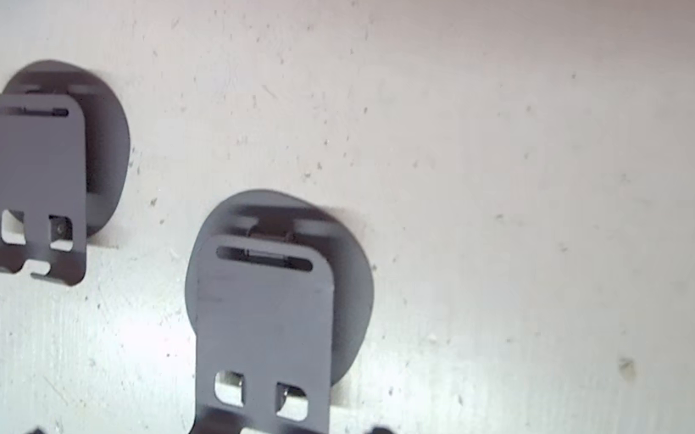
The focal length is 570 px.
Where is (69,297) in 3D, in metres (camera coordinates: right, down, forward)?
(-0.145, 0.040, 0.280)

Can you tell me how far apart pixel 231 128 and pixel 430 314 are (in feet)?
0.367

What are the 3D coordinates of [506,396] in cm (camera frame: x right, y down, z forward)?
(5.9, 6.4, 25.9)

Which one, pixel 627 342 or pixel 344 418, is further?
pixel 344 418

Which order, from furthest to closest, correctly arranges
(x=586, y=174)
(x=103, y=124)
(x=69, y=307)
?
(x=69, y=307) → (x=103, y=124) → (x=586, y=174)

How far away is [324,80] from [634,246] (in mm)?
128

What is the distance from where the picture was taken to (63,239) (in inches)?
10.44

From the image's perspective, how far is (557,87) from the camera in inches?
9.24

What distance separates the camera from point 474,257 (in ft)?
0.821

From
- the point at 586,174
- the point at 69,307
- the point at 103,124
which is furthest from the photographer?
the point at 69,307

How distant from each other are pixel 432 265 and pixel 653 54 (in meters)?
0.106

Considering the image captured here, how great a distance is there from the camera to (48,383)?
0.290 meters

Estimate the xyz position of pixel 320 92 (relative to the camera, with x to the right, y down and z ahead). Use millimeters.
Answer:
(-13, -50, 246)

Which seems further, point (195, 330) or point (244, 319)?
point (195, 330)

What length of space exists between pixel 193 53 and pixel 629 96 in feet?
0.565

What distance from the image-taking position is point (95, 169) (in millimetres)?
264

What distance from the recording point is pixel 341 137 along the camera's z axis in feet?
0.814

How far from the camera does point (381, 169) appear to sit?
249 mm

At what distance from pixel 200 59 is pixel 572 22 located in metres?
0.149

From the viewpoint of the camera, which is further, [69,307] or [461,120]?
[69,307]

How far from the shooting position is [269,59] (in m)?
0.246

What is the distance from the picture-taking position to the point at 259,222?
0.851ft

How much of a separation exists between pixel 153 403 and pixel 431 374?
13.4cm
